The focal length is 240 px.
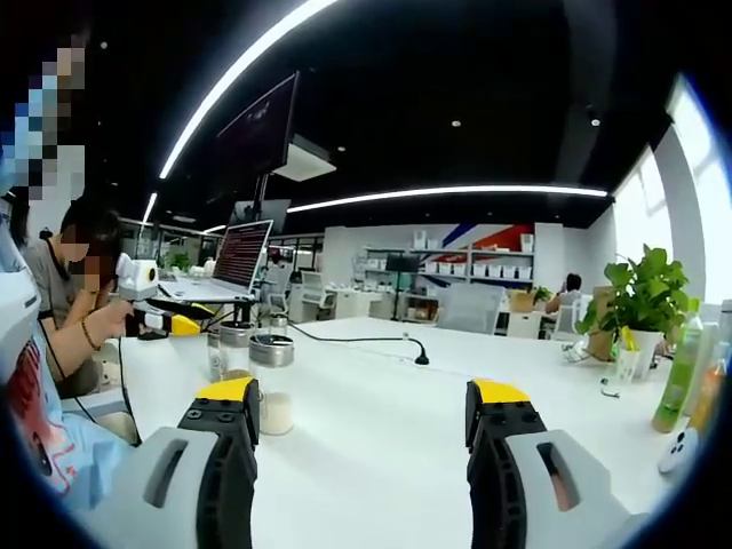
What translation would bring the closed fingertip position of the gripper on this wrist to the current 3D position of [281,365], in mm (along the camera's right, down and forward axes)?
(-99, 43, 107)

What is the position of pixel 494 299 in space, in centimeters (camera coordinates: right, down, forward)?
(83.1, 16.3, 136.6)

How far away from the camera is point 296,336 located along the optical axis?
734 mm

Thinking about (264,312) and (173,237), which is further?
(173,237)

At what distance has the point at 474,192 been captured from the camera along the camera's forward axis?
421.3cm

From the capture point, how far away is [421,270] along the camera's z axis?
5467mm

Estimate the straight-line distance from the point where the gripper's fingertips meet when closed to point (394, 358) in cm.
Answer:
52.1

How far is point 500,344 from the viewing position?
0.808m

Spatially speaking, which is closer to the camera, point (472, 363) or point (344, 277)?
point (472, 363)

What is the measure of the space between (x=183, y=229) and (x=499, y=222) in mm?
7085

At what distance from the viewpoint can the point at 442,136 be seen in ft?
8.152

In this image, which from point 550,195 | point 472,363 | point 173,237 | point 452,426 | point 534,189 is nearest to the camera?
point 452,426

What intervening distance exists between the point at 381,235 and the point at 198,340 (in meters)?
5.622

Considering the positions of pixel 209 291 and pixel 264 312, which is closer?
pixel 209 291

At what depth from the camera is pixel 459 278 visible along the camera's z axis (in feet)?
16.242

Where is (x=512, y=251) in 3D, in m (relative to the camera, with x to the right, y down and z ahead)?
(3.162, -0.478, 4.397)

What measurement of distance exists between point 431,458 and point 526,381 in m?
0.368

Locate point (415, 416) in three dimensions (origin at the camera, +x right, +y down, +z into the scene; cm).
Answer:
(7.9, 21.8, 31.3)

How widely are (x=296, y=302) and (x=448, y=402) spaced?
12.832ft

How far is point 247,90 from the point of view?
1.668 m

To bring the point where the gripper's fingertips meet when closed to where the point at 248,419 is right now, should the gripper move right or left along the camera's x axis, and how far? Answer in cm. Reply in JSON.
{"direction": "left", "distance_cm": 6.0}

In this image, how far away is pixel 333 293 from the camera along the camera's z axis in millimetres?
3901

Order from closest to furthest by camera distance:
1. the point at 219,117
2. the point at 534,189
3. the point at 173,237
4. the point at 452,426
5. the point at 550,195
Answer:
1. the point at 452,426
2. the point at 219,117
3. the point at 534,189
4. the point at 550,195
5. the point at 173,237

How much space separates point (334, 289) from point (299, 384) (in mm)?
3499

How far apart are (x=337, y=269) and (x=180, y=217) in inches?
163.85

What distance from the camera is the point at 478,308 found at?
1443mm

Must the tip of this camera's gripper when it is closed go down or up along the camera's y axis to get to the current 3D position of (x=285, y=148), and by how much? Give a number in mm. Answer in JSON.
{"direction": "up", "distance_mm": 389}
